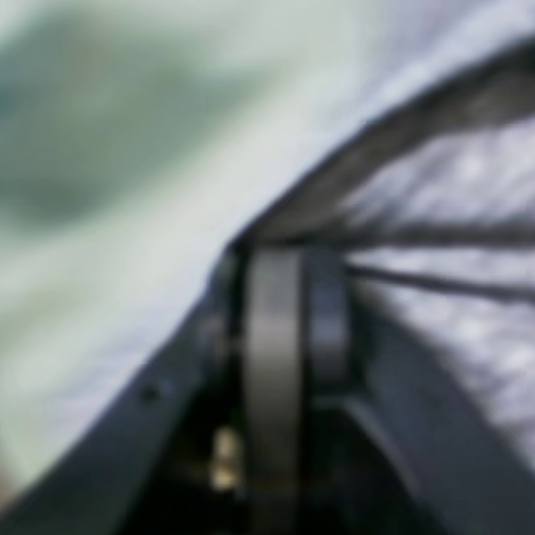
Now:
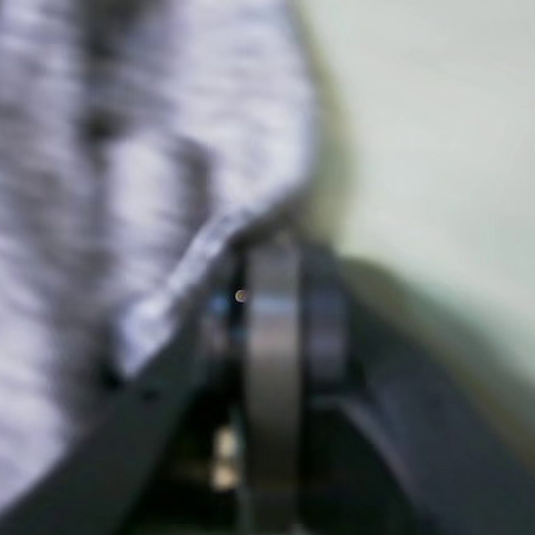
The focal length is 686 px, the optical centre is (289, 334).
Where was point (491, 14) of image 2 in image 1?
out of view
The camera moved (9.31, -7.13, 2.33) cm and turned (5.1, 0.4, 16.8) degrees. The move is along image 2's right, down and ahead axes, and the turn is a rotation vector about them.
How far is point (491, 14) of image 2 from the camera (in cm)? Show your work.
Same point in image 1: out of view, so can't triangulate
Depth: about 12.0 cm
